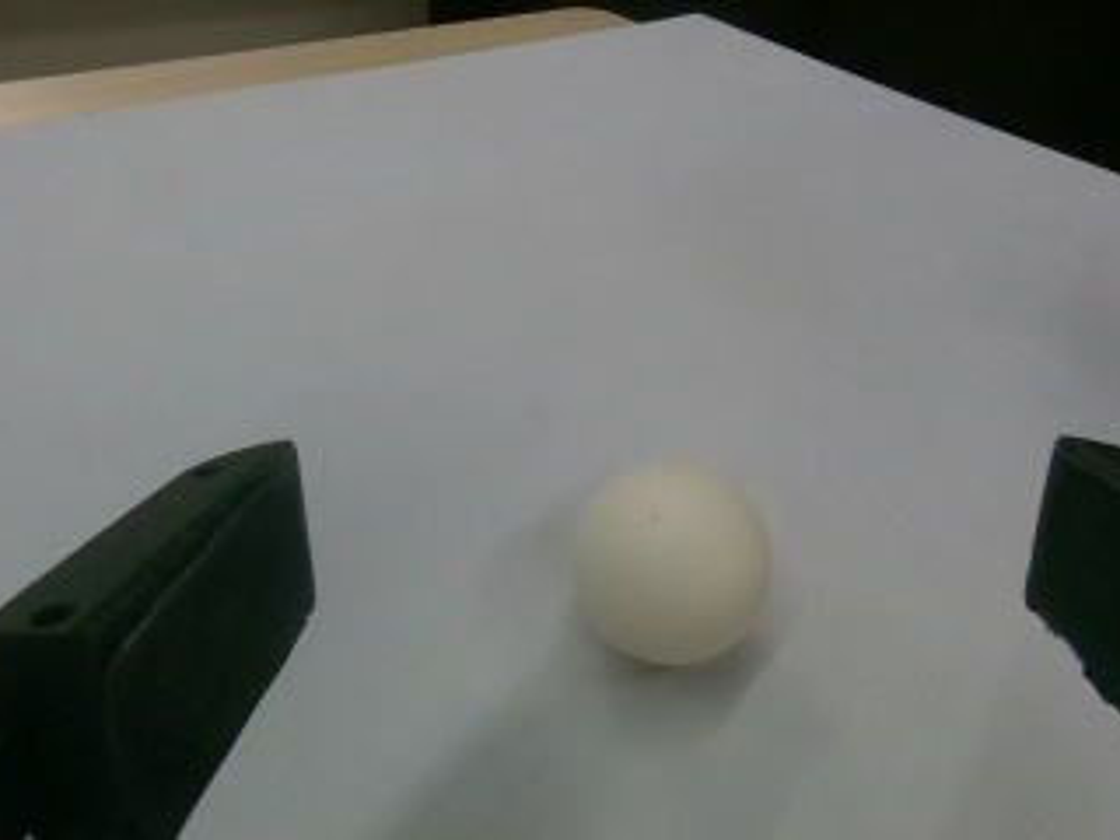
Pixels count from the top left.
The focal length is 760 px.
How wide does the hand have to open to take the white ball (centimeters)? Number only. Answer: 3.6
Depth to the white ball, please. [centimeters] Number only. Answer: 13.6
